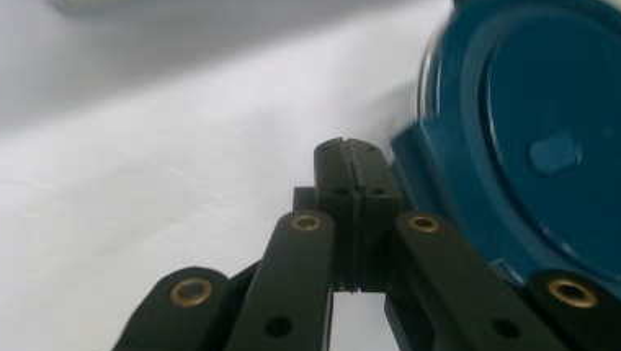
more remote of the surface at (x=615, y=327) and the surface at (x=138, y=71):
The surface at (x=138, y=71).
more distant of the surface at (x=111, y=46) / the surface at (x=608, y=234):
The surface at (x=111, y=46).
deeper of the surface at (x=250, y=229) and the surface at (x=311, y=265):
The surface at (x=250, y=229).
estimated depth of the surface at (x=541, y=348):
47 mm.
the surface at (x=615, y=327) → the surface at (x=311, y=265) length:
48 mm.
